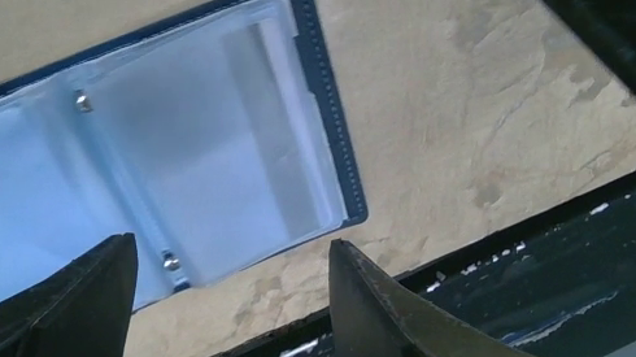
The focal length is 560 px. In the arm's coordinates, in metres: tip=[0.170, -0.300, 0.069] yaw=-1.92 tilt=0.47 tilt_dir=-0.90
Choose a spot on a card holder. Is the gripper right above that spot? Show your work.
Card holder: pixel (169, 139)
Spot straight below the gripper: (198, 166)
Error right in the image ≈ -0.009 m
Error up in the image ≈ 0.011 m
Image right, in the arm's axes = (cos(yaw), sin(yaw)) = (cos(-1.92), sin(-1.92)) = (-0.342, -0.940)
Image up, in the arm's axes = (-sin(yaw), cos(yaw)) = (0.940, -0.342)
Move = error right · image right + error up · image up = -0.009 · (-0.342, -0.940) + 0.011 · (0.940, -0.342) = (0.013, 0.005) m
Goal = tip + move = (0.170, -0.300) + (0.013, 0.005) = (0.183, -0.295) m
Distance to move = √(0.013² + 0.005²) = 0.014 m
Lined up (within 0.02 m)? 0.014 < 0.02, so yes
